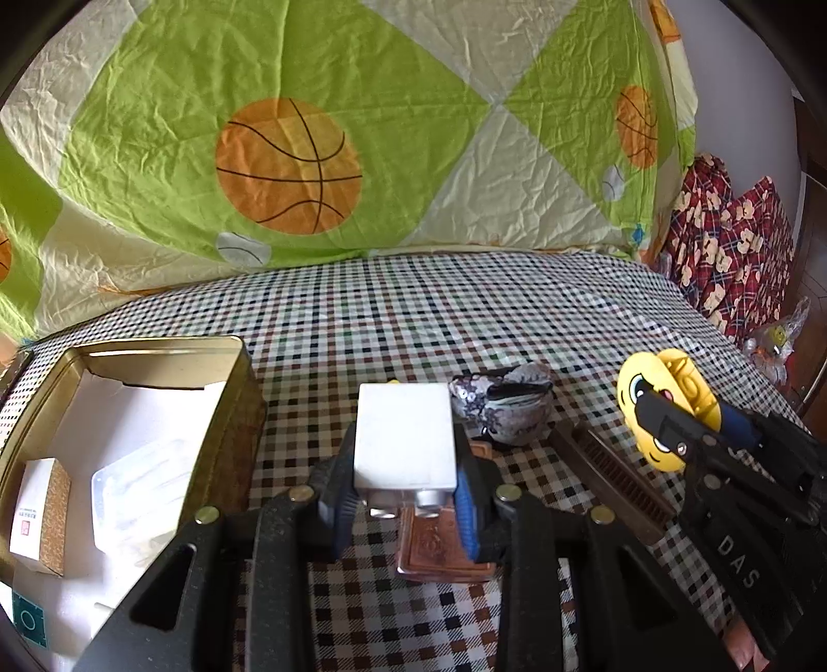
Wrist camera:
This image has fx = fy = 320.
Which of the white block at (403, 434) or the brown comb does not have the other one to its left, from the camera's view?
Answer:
the white block
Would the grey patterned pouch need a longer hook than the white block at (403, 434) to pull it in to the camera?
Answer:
yes
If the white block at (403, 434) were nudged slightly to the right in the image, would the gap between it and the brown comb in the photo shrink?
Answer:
yes
